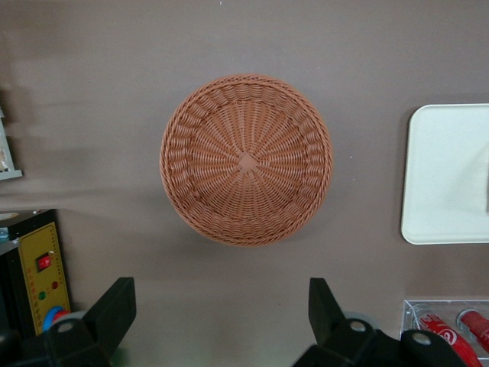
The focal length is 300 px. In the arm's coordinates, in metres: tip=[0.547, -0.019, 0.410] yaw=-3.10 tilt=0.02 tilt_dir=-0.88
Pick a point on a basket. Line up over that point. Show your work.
Basket: pixel (247, 154)
Spot straight below the gripper: (241, 183)
Offset right in the picture ~ 0.012 m
Offset up in the picture ~ 0.054 m
Picture right, in the arm's axes = (cos(yaw), sin(yaw)) = (cos(-3.10), sin(-3.10)) = (-0.999, -0.042)
Picture up, in the arm's axes = (-sin(yaw), cos(yaw)) = (0.042, -0.999)
Move = offset right * picture right + offset up * picture up = 0.012 * (-0.999, -0.042) + 0.054 * (0.042, -0.999) = (-0.010, -0.054) m
Goal = tip + move = (0.547, -0.019) + (-0.010, -0.054) = (0.537, -0.073) m
Distance to move = sqrt((-0.010)**2 + (-0.054)**2) = 0.055 m
Already lined up (within 0.02 m)? 0.055 >= 0.02, so no
